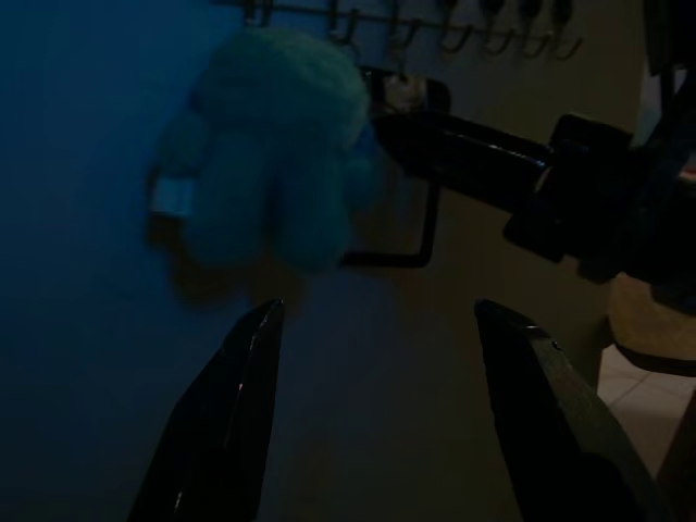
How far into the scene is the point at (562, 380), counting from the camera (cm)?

Roughly 7.5 centimeters

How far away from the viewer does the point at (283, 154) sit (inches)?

Roughly 6.1 inches

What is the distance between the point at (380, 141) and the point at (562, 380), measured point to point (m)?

Roughly 0.155 meters

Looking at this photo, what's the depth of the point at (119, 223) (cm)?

Roughly 16.9 centimeters

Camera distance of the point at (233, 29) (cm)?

Roughly 18.5 centimeters

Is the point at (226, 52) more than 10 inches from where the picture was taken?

No

